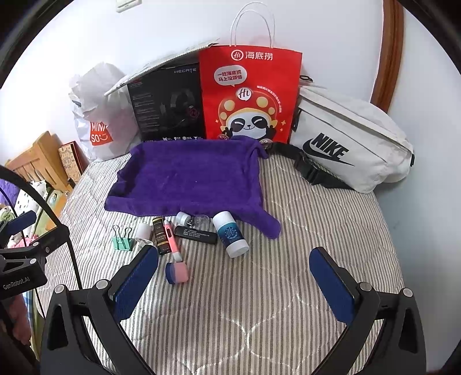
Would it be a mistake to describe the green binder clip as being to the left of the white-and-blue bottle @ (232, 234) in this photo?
no
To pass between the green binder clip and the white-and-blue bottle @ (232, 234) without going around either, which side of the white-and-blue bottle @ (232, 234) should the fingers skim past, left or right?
left
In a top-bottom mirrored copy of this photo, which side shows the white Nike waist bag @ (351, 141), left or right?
right
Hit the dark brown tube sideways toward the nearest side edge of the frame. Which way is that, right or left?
left
